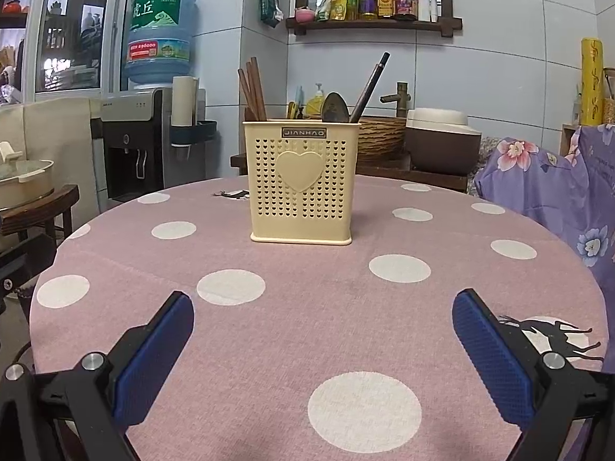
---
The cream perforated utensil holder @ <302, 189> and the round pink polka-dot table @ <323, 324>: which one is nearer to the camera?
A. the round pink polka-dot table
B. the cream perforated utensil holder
A.
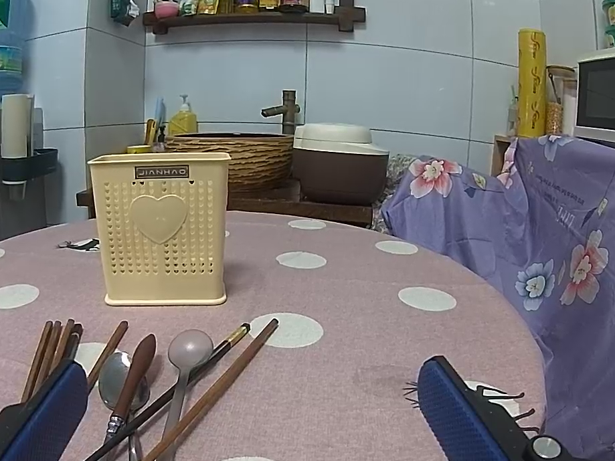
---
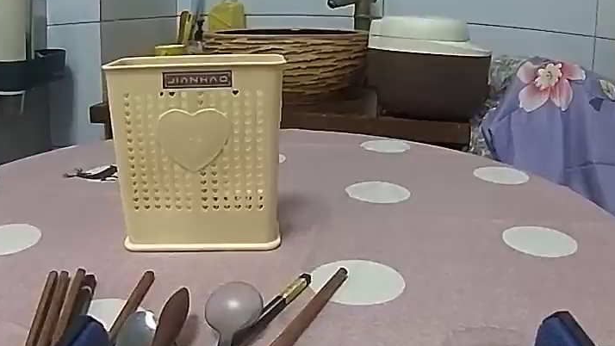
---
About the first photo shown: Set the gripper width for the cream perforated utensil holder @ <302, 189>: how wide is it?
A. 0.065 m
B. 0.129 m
B.
